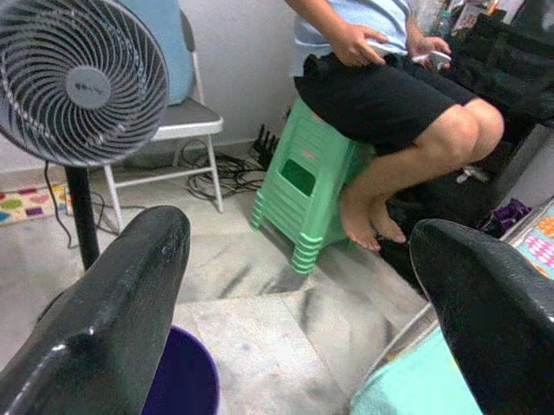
Is point 80,31 further away from the camera than point 531,245?
A. Yes
B. No

B. No

Find which of point 234,286 and point 329,45 lies farther from the camera.
A. point 329,45
B. point 234,286

B. point 234,286

What distance separates point 386,77 from the camera?
A. 59.6 centimetres
B. 27.7 centimetres
C. 40.6 centimetres
D. 87.4 centimetres

D. 87.4 centimetres

I'd like the distance from the camera to point 486,252.
A. 3.8 centimetres
B. 7.4 centimetres

B. 7.4 centimetres

Range to point 238,305?
A. 107.6 centimetres
B. 56.3 centimetres
C. 205.5 centimetres

A. 107.6 centimetres

I'm wondering how far point 234,286 is from point 238,305.
A. 3.7 centimetres
B. 7.5 centimetres

B. 7.5 centimetres

